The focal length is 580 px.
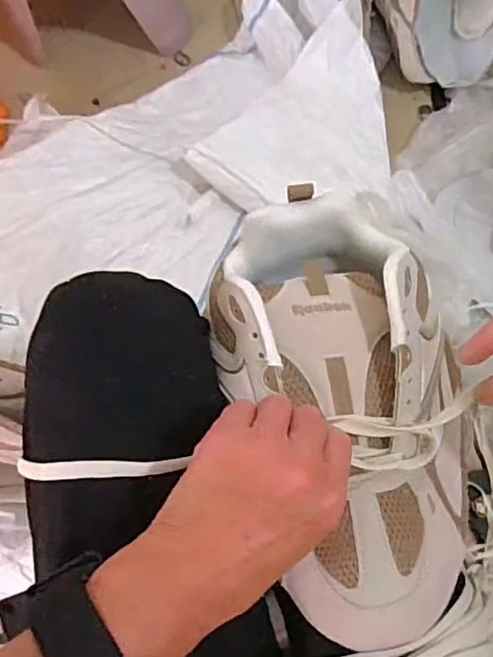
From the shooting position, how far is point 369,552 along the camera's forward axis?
0.289 m

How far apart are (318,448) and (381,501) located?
70 mm

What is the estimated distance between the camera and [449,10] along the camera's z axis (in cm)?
80.7

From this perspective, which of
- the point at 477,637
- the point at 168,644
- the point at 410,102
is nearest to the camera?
the point at 168,644

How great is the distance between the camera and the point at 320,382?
0.324 m

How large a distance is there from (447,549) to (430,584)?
2.4 centimetres

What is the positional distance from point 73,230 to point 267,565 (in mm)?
551

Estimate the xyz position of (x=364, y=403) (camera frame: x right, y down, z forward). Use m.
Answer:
(0.068, 0.044, 0.321)

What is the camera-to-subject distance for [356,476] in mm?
307

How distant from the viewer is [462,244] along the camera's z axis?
70.6cm

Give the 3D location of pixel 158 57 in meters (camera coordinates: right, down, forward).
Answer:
(-0.101, -0.341, 0.875)

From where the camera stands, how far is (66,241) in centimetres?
71.0

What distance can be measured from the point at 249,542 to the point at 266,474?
2.9 cm

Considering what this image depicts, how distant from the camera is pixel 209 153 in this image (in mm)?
742

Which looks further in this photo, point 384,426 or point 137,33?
point 137,33

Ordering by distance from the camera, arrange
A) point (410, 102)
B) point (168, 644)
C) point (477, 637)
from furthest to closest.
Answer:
point (410, 102) > point (477, 637) > point (168, 644)

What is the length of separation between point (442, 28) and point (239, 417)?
0.738 m

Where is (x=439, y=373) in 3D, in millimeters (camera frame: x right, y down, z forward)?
(120, 29, 345)

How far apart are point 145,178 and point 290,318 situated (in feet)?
1.565

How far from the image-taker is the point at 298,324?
0.336 metres

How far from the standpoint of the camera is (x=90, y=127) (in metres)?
0.799

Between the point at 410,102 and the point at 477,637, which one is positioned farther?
the point at 410,102
